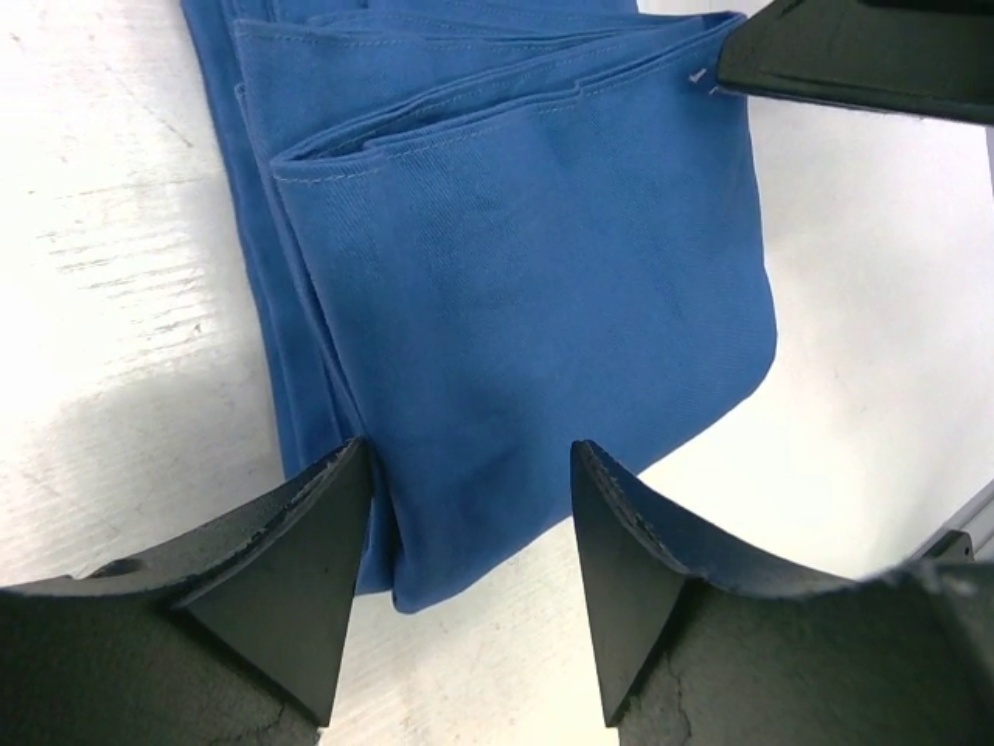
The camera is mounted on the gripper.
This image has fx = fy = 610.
Distance from the claw tips to the cloth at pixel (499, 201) is estimated at 7.7 cm.
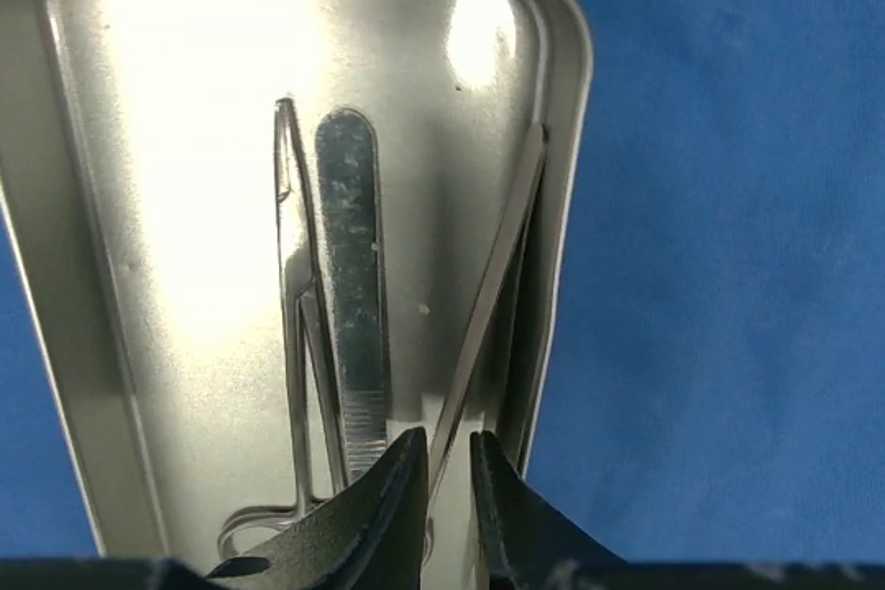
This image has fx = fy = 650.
Distance from the claw tips to the small pale metal tray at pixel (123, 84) is estimated at 9.5 cm.
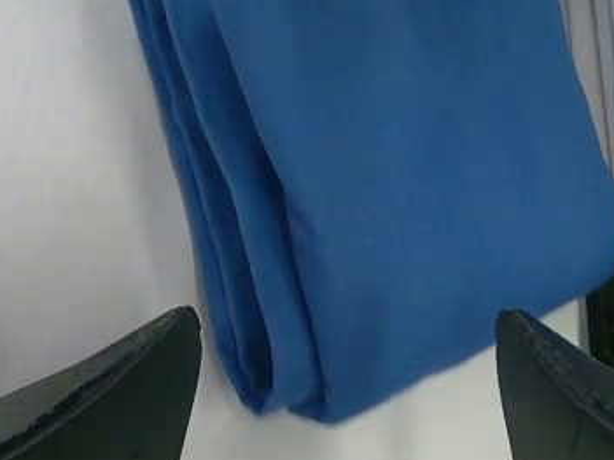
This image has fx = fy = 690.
Distance from the claw tips to the cloth at pixel (385, 154) is estimated at 8.9 cm.
